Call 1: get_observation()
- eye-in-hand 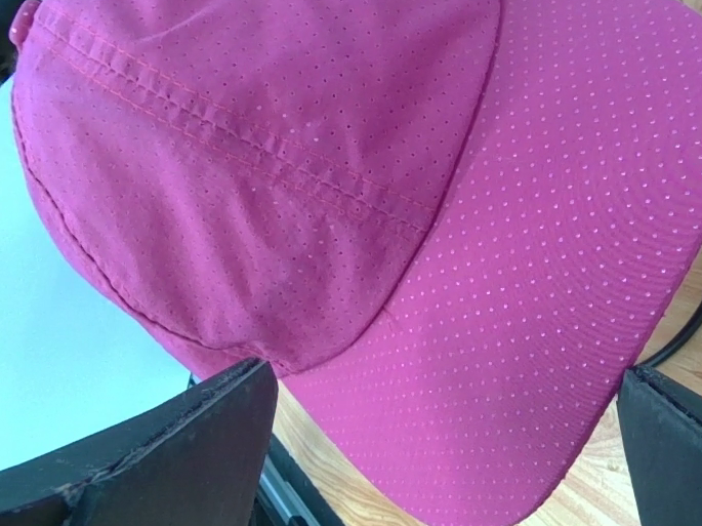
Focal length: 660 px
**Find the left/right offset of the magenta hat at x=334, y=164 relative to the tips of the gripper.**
Estimate: 2.8 centimeters left.

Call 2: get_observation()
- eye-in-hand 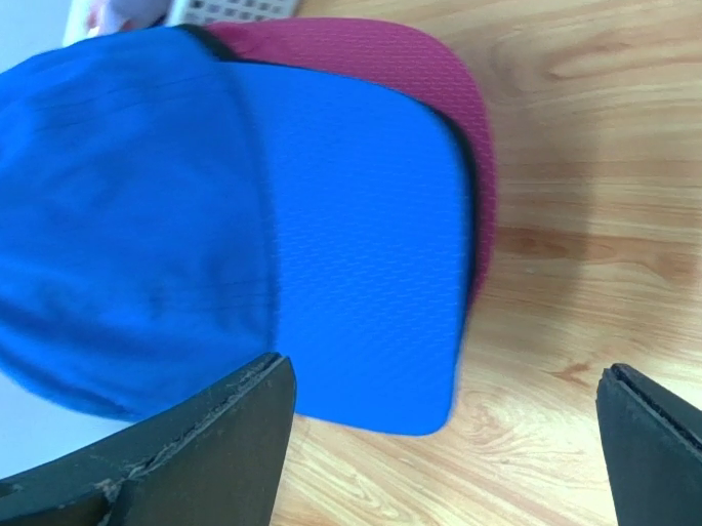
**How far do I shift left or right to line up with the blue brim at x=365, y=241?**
Close to 2.8 centimeters left.

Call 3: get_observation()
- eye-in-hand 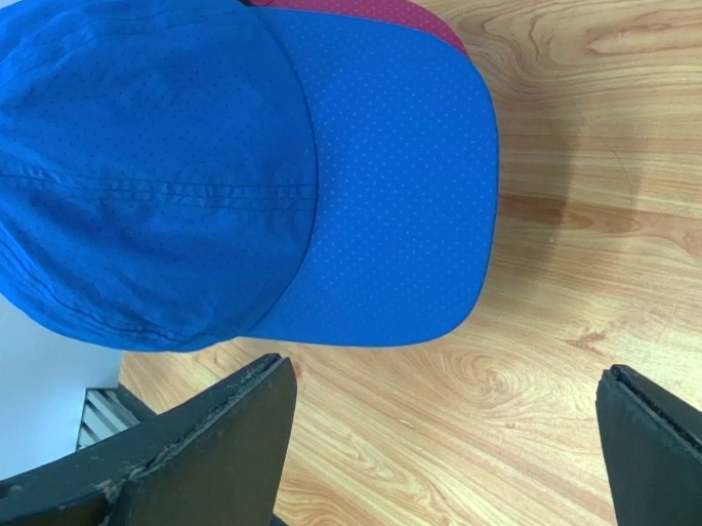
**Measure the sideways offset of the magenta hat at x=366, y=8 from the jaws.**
It's 3.8 centimeters left.

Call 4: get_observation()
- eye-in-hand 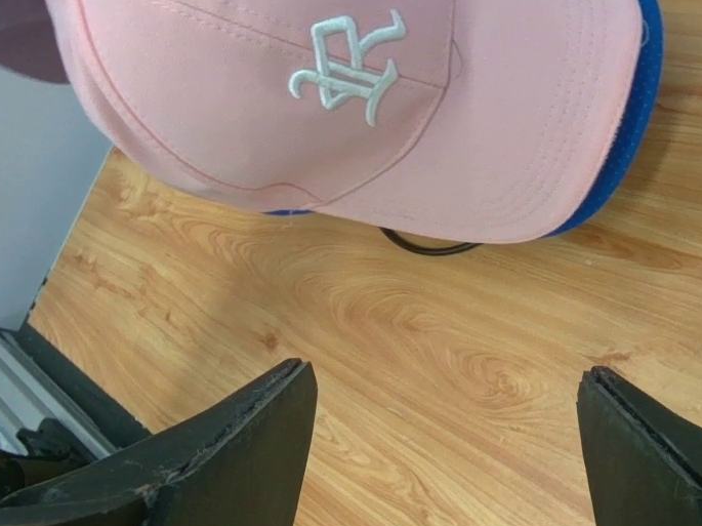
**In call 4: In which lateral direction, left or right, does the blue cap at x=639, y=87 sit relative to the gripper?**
Right, that's it.

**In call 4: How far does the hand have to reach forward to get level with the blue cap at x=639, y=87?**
17.8 centimeters along the approach axis.

